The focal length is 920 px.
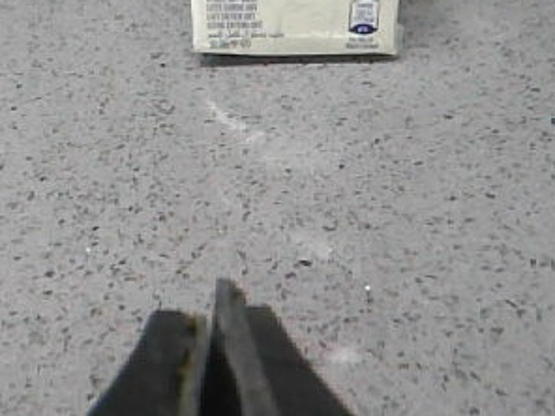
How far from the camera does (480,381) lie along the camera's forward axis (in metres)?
0.231

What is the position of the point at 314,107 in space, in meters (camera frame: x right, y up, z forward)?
(0.012, 0.034, 0.316)

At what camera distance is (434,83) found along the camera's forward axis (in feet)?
1.064

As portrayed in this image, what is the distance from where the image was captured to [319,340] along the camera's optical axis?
0.241 m

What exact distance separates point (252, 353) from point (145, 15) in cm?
28.8

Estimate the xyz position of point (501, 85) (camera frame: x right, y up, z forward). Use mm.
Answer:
(76, 42, 322)

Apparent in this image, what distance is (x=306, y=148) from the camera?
299mm

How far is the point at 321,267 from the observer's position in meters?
0.260

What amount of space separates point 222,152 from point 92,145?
0.044 metres

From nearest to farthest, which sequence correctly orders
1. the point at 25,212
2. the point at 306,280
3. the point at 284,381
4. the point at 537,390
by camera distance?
the point at 284,381 < the point at 537,390 < the point at 306,280 < the point at 25,212

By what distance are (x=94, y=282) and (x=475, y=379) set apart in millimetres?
104

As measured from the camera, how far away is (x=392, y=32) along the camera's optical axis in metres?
0.326

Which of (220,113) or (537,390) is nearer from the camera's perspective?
(537,390)

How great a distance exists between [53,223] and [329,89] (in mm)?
108

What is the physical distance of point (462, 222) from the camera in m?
0.272

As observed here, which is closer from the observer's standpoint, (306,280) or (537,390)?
(537,390)

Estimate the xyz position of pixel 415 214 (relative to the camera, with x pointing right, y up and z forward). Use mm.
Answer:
(40, -2, 275)

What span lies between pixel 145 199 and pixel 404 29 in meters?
0.130

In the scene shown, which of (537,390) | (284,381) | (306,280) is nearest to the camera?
(284,381)

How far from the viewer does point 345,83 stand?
1.069ft

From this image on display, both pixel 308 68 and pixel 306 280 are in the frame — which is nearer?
pixel 306 280

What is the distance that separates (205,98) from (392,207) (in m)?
0.083

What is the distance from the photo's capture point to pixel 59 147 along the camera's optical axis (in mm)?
303
